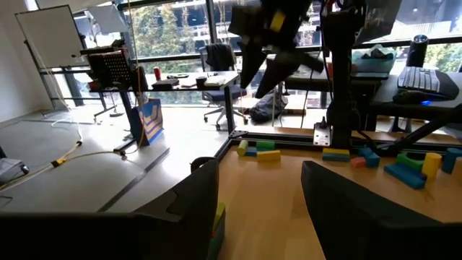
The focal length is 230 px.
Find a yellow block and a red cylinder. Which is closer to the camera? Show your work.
Yellow block: pixel (432, 162), depth ~ 57.1 cm
Red cylinder: pixel (156, 68), depth ~ 279.2 cm
Comparison: 57.1 < 279.2
Closer: yellow block
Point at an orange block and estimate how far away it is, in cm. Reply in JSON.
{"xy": [358, 162], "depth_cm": 65.1}
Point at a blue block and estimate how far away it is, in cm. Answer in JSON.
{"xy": [393, 169], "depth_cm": 60.6}
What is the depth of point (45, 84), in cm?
426.3
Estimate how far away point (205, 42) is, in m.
3.548
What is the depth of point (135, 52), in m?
3.723
